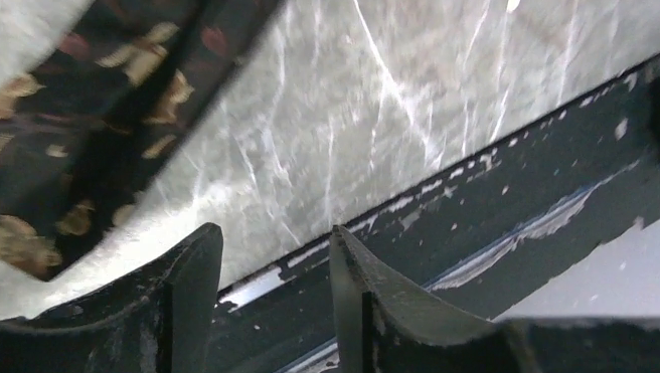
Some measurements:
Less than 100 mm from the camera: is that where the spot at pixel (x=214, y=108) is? no
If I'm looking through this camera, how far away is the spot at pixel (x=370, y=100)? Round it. Somewhere near 22 cm.
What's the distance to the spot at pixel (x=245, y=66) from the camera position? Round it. 19 cm or so.
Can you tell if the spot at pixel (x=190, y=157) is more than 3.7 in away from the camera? yes
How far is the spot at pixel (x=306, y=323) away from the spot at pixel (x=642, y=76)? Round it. Approximately 27 cm.
